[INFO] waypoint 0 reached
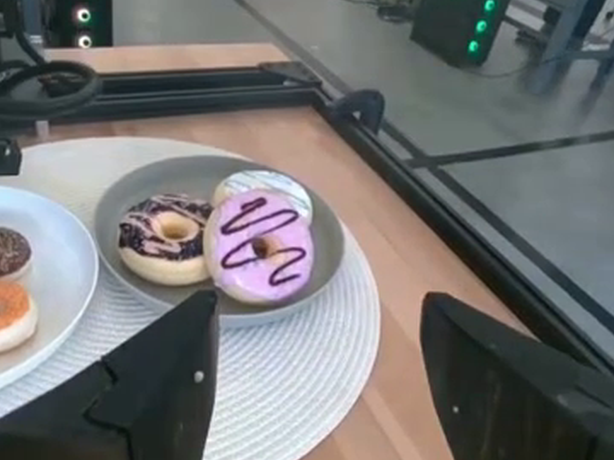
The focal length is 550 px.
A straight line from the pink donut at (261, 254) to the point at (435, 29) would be 3415mm long.
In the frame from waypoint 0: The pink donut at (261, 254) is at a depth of 382mm.
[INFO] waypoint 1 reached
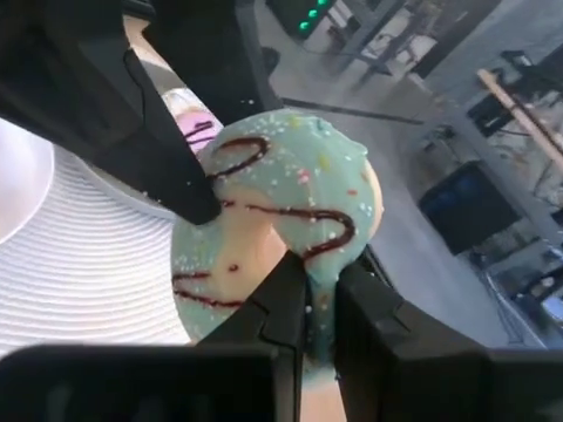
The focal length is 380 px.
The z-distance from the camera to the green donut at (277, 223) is 110mm.
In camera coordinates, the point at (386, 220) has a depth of 2389mm.
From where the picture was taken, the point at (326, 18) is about 3544mm away.
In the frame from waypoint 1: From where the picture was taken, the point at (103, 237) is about 288mm away.
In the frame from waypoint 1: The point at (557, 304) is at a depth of 2544mm.
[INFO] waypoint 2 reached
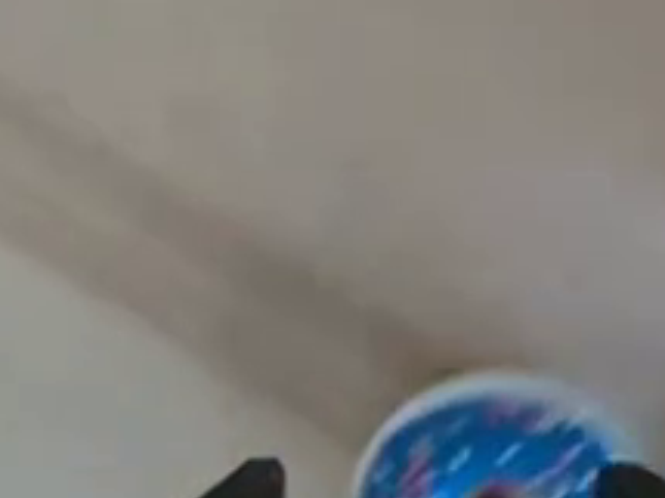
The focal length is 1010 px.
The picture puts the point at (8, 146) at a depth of 183mm.
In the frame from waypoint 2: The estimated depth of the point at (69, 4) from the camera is 175mm.
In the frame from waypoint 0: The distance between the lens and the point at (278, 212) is 401mm.
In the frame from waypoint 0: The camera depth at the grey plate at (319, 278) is 414mm.
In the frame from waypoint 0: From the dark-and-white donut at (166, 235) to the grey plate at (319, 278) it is 117mm.
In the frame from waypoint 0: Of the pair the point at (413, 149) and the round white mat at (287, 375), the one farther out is the point at (413, 149).
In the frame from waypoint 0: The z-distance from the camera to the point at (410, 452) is 336mm.
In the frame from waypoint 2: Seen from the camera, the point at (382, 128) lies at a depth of 177mm.
